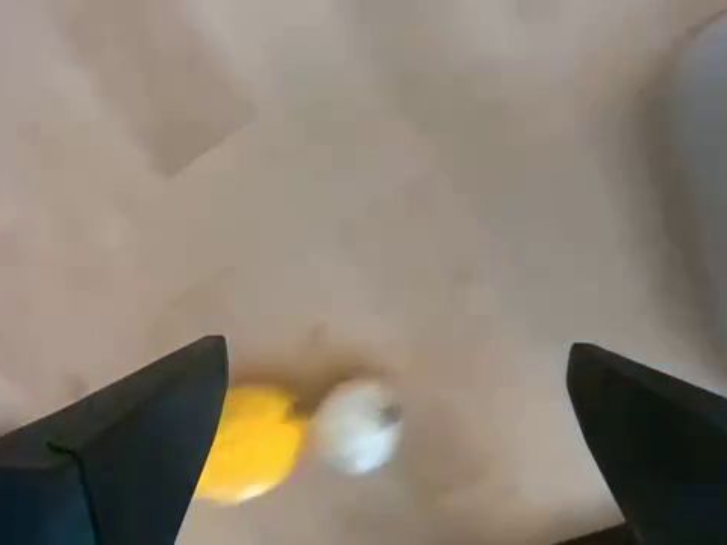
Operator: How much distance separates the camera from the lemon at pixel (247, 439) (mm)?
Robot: 204 mm.
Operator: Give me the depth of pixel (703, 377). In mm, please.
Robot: 230 mm.
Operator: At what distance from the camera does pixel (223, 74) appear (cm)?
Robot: 17.9 cm.
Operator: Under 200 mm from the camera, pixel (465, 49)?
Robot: Yes.
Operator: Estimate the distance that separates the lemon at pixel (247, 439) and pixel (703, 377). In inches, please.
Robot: 8.3 in.
